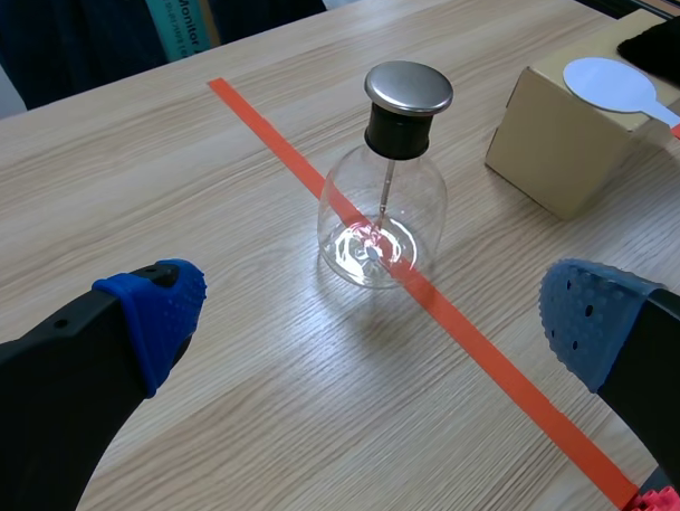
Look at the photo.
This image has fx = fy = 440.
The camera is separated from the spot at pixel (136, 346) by 0.088 m.
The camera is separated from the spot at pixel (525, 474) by 0.269 m.
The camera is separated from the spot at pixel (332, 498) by 0.259 m.
